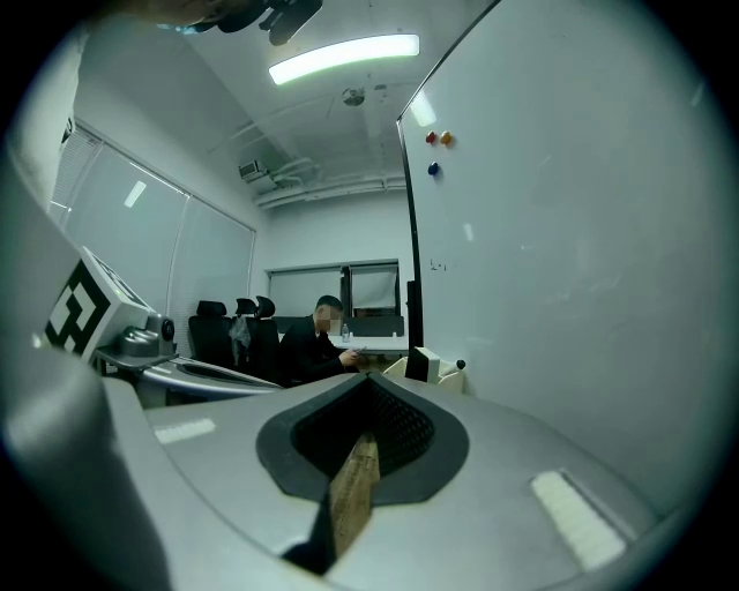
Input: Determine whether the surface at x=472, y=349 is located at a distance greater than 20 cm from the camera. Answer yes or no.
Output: Yes.
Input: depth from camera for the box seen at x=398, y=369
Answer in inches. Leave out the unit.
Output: 13.1
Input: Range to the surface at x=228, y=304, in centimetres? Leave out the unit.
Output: 193.3
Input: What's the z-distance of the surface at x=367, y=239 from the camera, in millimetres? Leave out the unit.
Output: 2394
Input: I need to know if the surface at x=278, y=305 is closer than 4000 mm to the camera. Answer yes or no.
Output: Yes.
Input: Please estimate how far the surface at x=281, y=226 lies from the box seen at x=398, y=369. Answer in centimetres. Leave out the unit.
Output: 302.6
